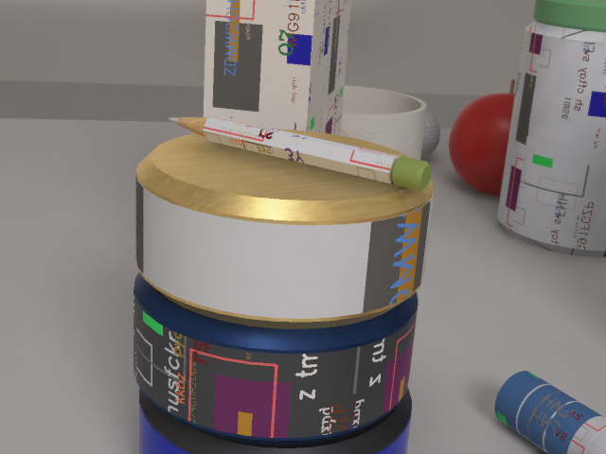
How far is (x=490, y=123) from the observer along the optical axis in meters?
0.563

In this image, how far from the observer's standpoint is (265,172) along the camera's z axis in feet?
0.755

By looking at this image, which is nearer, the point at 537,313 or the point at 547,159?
the point at 537,313

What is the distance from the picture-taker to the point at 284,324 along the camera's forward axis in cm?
21.7

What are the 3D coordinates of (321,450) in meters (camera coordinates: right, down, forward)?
(0.005, 0.061, 0.232)

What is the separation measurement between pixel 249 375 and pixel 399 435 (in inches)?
2.18

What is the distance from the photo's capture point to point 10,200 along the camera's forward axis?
51.9 centimetres

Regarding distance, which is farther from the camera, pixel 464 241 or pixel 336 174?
pixel 464 241

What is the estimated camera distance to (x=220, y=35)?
0.313 meters

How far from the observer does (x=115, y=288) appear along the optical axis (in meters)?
0.408

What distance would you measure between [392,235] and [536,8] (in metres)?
0.315

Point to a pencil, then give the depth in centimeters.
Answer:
(312, 150), 23.5 centimeters

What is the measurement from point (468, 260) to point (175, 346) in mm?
277

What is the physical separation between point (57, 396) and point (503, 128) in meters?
0.355

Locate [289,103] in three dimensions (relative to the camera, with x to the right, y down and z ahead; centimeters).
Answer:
(-0.5, -4.6, 31.6)

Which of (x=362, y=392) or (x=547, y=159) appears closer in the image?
(x=362, y=392)

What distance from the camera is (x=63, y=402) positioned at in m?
0.310

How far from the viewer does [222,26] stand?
311 millimetres
